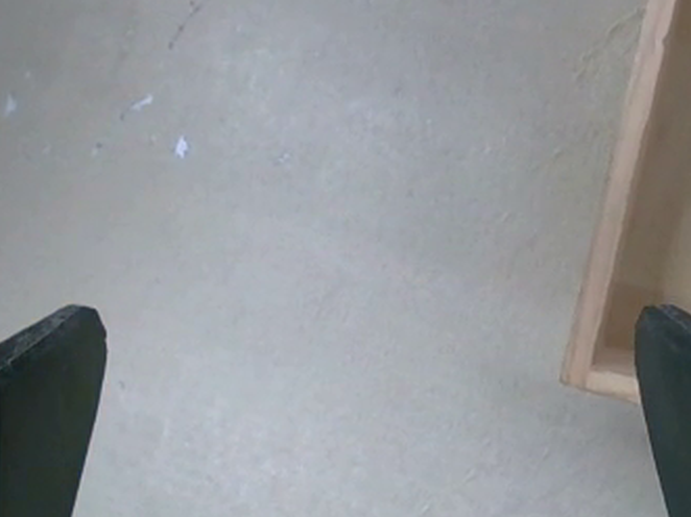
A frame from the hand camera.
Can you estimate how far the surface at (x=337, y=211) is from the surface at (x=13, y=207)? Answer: roughly 123 millimetres
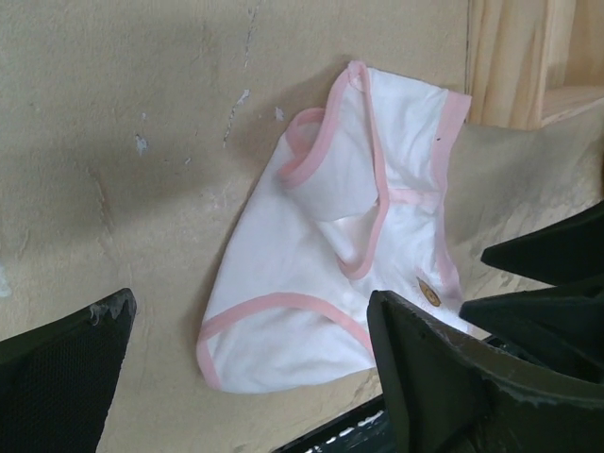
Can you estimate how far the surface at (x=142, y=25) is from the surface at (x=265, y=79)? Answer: roughly 61 millimetres
